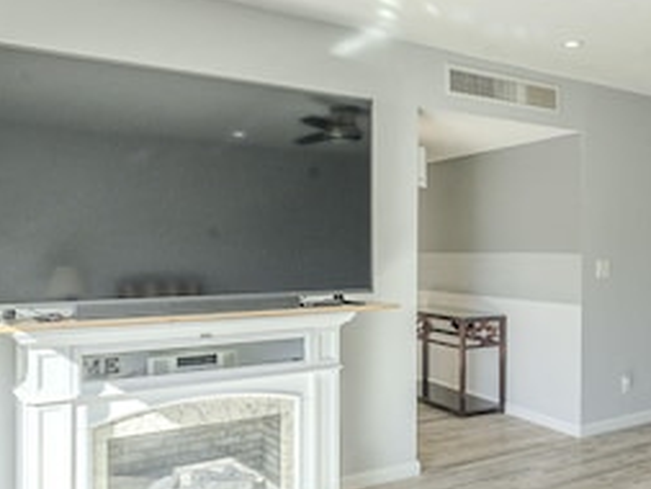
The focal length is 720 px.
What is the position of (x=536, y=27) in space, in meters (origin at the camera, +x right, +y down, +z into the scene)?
(1.14, -1.17, 3.69)

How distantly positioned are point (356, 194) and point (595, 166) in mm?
2051

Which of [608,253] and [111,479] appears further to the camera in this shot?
[608,253]

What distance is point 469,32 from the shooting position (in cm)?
383

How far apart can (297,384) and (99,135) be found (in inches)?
52.9

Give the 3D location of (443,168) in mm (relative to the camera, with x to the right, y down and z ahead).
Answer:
(1102, -683, 6390)

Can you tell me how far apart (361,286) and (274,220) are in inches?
22.9

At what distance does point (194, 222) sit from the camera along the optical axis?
336 cm

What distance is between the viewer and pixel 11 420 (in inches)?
130

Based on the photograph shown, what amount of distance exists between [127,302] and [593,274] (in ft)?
10.0

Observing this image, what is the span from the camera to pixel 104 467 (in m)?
3.06

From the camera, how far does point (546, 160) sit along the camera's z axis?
5061 millimetres

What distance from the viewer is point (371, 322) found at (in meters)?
4.00

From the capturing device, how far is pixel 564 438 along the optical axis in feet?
15.5

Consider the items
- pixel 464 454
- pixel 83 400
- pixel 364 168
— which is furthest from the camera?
pixel 464 454

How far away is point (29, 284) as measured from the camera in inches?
123

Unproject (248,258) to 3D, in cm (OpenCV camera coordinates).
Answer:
(-31, 7, 347)

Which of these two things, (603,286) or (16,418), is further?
(603,286)

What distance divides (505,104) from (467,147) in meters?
1.23

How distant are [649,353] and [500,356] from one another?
116 cm

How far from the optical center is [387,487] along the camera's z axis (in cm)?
400

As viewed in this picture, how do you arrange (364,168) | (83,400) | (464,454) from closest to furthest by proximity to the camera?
(83,400)
(364,168)
(464,454)
